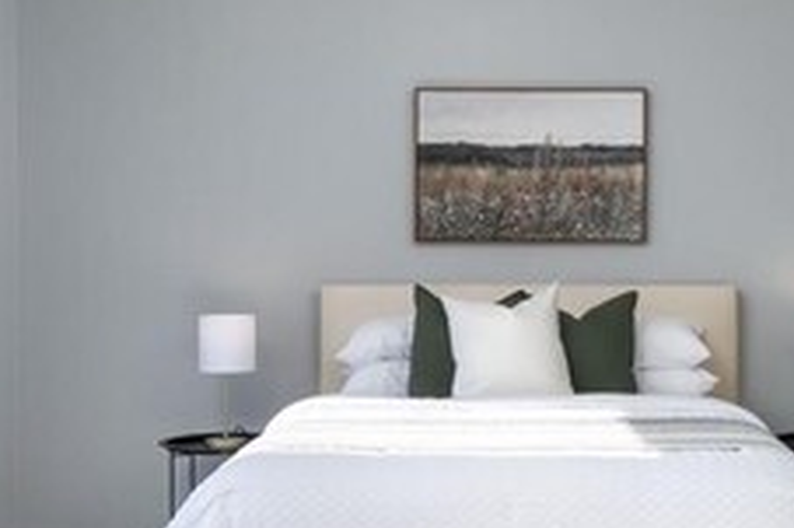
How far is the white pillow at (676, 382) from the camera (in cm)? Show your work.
Edge pixels: (636, 382), (717, 382)
Real span: about 29.9 cm
Span in the image = 717 - 636 = 81 px
Focal length: about 1310 px
Distance = focal length * real span / span in the image = 1310 * 29.9 / 81 = 483.6 cm
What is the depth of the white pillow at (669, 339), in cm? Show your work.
Edge pixels: (635, 353), (711, 353)
Real span: about 28.6 cm
Span in the image = 711 - 635 = 76 px
Distance = focal length * real span / span in the image = 1310 * 28.6 / 76 = 493.0 cm
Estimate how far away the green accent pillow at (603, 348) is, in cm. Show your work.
Edge pixels: (625, 291), (624, 394)
Real span: about 37.9 cm
Span in the image = sqrt((625 - 624)^2 + (394 - 291)^2) = 103 px
Distance = focal length * real span / span in the image = 1310 * 37.9 / 103 = 482.0 cm
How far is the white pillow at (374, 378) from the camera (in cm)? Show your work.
Edge pixels: (344, 380), (408, 379)
Real span: about 23.5 cm
Span in the image = sqrt((408 - 344)^2 + (380 - 379)^2) = 64 px
Distance = focal length * real span / span in the image = 1310 * 23.5 / 64 = 481.0 cm
